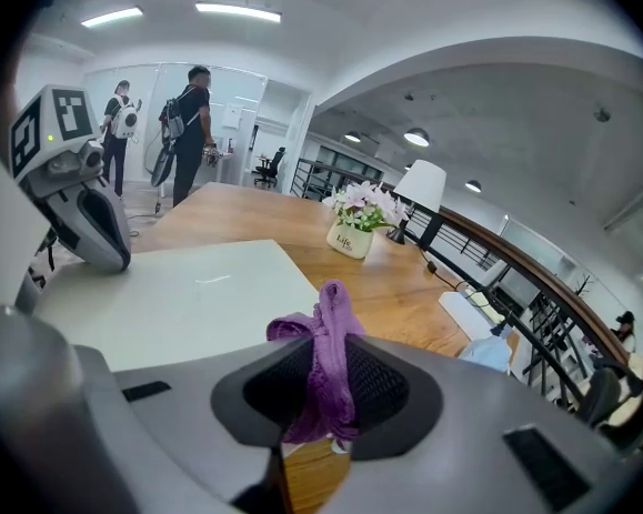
(1) How far into the scene is the spot at pixel <188, 283>, counting from the camera? Reply in plain English.
Solution: Somewhere near 0.15m.
(2) the spot at pixel <237, 110> further than 2m from cam
Solution: Yes
(3) Give me the depth of the spot at pixel <453, 169>. Reply in plain English.
Solution: That's 4.13m.
(4) Compute the depth of the spot at pixel <478, 195> in camera coordinates. Reply in plain English.
Solution: Around 3.80m.
(5) How far from the camera would you say the spot at pixel <455, 135> is? Reply in plain English.
Solution: Roughly 2.84m.
(6) Tell me how far into the scene the spot at pixel <208, 305> sits, measured from the camera. Reply in plain English.
Solution: I'd estimate 0.14m.
